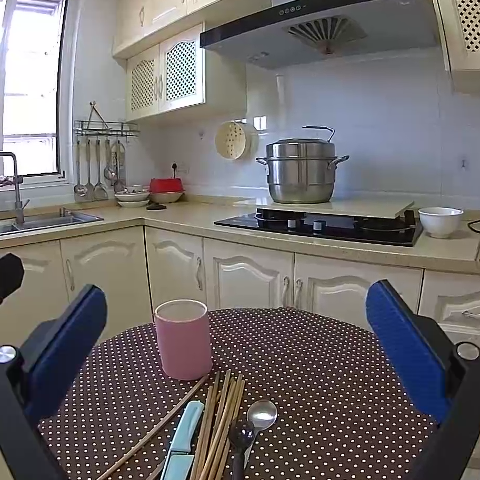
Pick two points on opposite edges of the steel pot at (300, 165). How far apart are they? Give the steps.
Real size ≈ 28.6 cm
Edges: (269, 187), (334, 154)
Apparent size = √((334 − 269)² + (187 − 154)²) = 73 px
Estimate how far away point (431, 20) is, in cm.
95.0
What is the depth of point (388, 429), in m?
0.298
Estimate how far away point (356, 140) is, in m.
1.417
